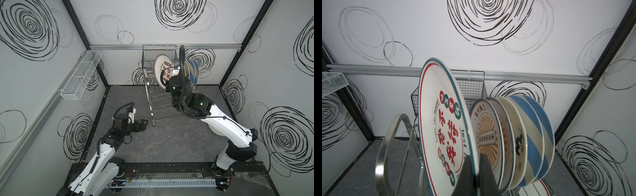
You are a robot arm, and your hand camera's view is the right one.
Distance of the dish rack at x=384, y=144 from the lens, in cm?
19.7cm.
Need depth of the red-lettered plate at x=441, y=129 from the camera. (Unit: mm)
178mm.
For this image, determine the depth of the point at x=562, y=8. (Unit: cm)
40.4cm.
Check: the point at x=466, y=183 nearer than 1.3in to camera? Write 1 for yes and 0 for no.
0
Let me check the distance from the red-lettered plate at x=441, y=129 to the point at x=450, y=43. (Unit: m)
0.386m.
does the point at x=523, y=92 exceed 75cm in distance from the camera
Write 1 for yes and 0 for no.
0
